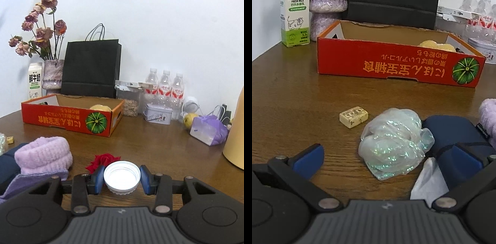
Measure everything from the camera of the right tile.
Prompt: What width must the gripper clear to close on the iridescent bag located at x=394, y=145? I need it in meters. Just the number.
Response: 0.066

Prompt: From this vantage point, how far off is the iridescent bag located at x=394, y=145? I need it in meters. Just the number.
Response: 0.164

